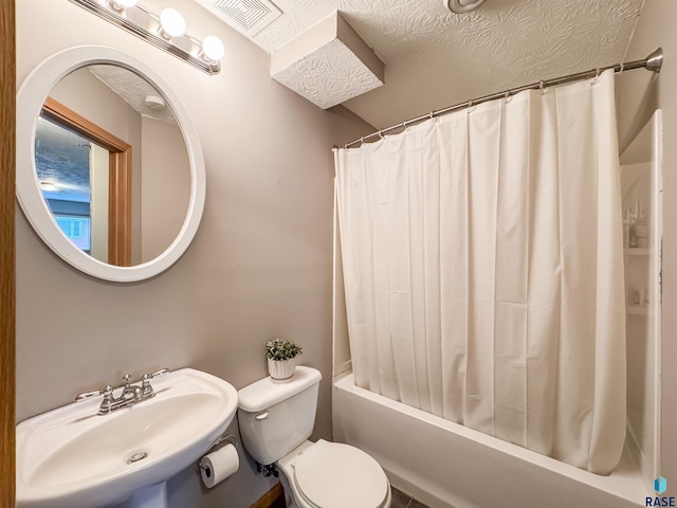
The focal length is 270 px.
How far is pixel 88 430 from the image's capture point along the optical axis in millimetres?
782

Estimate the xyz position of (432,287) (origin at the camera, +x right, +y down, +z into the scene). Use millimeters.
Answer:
(497, 177, 1444)

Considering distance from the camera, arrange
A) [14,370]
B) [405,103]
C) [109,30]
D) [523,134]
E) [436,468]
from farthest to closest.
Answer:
1. [405,103]
2. [436,468]
3. [523,134]
4. [109,30]
5. [14,370]

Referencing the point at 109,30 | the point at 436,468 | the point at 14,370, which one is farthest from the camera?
the point at 436,468

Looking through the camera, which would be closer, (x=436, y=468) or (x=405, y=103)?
(x=436, y=468)

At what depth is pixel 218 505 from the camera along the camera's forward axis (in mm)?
1196

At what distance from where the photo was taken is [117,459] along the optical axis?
82 cm

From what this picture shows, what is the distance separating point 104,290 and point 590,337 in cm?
180

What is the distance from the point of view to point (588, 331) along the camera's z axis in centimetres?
108

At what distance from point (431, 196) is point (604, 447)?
125cm

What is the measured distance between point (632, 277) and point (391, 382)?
1.23 m

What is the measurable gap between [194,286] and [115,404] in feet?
1.47

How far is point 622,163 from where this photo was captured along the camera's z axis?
1.25 meters

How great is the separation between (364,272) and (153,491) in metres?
1.30

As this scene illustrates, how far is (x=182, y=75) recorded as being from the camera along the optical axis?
1.11 metres

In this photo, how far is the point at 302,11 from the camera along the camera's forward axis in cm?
117

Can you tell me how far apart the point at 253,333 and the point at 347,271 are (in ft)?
2.32

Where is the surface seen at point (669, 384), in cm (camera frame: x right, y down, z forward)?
(102, 40, 84)

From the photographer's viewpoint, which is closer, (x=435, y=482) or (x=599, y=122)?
(x=599, y=122)

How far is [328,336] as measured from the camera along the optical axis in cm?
182

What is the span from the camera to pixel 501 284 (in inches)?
48.7

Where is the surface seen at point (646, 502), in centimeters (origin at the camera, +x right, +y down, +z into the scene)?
(107, 86, 94)

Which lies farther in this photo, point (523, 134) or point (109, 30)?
point (523, 134)
